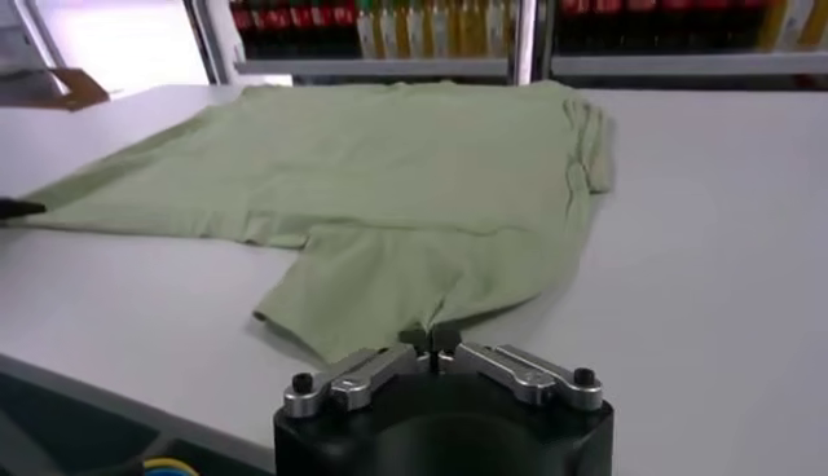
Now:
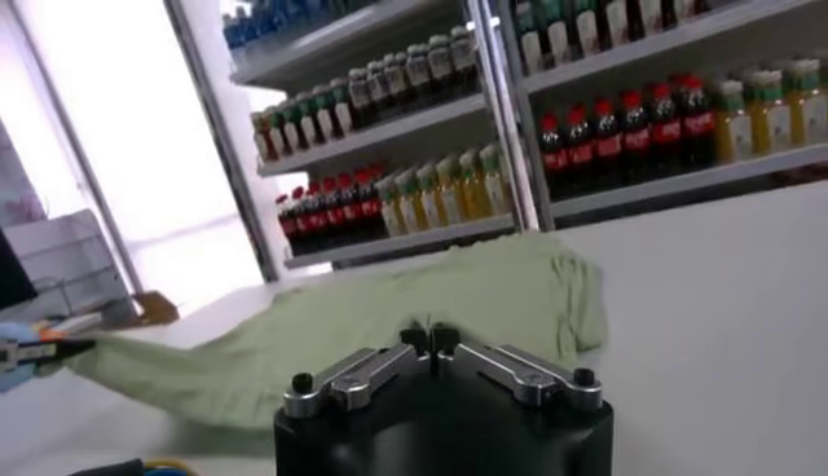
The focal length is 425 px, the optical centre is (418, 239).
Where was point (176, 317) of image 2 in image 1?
[109, 105]
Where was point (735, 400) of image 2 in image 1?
[765, 344]
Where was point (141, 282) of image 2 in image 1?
[62, 55]
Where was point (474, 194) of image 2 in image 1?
[470, 25]
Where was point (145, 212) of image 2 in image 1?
out of view
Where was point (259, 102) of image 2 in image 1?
out of view
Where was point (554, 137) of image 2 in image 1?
out of view
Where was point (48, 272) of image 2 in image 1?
out of view
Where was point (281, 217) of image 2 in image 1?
[233, 5]
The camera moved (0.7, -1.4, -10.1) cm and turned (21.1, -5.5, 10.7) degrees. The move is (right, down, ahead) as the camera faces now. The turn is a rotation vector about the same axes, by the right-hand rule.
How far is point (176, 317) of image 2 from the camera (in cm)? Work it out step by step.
In image 1: (109, 105)
Lens distortion: small
Without the rotation = (109, 105) rotated by (-21.1, 5.5, -10.7) degrees = (169, 319)
Parallax in x = 169 − 176 = -7 px, too small to triangulate
Estimated depth ≈ 269.6 cm
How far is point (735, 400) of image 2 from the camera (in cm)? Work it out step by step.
In image 1: (765, 344)
Lens distortion: small
Without the rotation = (765, 344) rotated by (-21.1, 5.5, -10.7) degrees = (938, 461)
Parallax in x = 938 − 735 = 203 px
Pixels from centre = 938 − 418 = 520 px
Depth = (focal length × move right − pixels from centre × move ahead) ÷ parallax = (425 × 0.7 − 520 × (-10.1)) ÷ 203 = (297.5 − (-5252)) ÷ 203 = 5549.5 ÷ 203 = 27.3 cm
